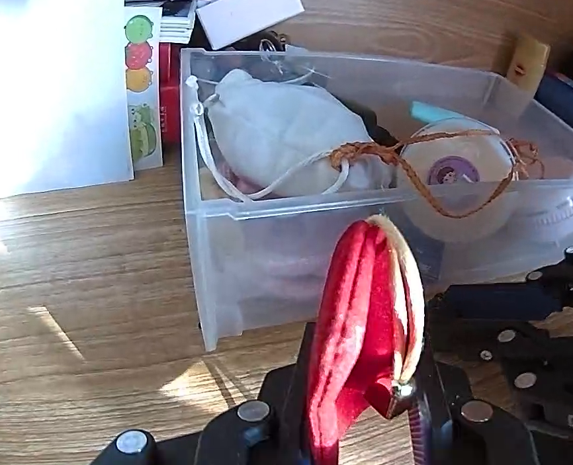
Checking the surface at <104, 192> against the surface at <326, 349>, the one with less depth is the surface at <326, 349>.
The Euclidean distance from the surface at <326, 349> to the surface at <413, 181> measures 7.9 cm.
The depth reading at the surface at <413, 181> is 14.1 cm.
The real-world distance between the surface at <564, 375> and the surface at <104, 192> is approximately 26.5 cm.
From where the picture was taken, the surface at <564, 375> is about 10.4 cm away.
